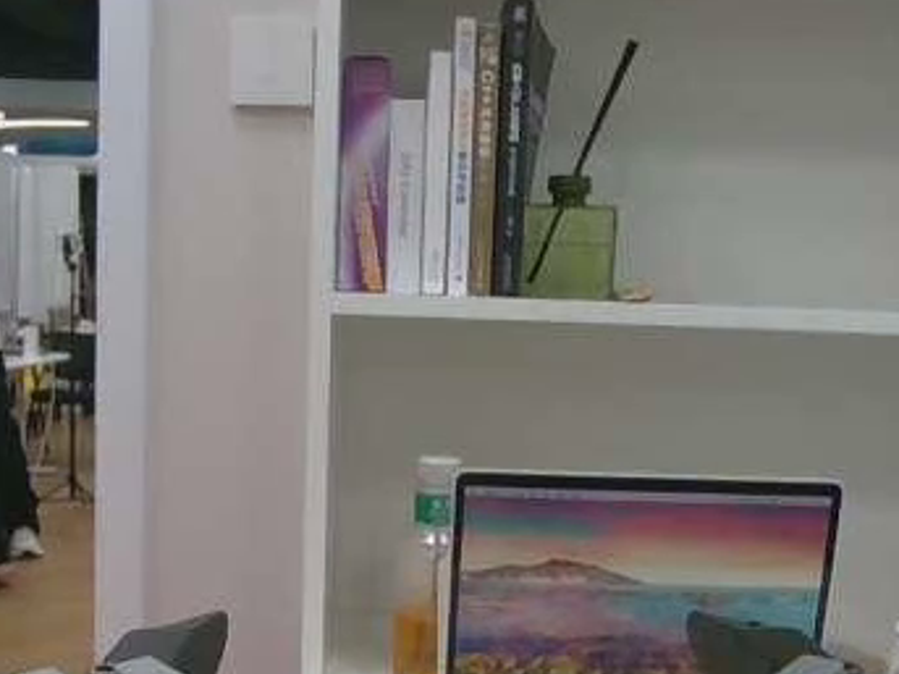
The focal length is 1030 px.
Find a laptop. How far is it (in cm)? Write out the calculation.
Location: (640, 599)
Endpoints: (448, 593), (825, 604)
Span in pixels = sqrt((825 - 448)^2 + (604 - 593)^2) = 377 px
Physical span ≈ 29.8 cm
Distance = focal length * physical span / span in pixels = 1030 * 29.8 / 377 = 81.4 cm
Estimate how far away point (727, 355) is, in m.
1.103
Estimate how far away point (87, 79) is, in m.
6.139
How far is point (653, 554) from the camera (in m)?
0.797
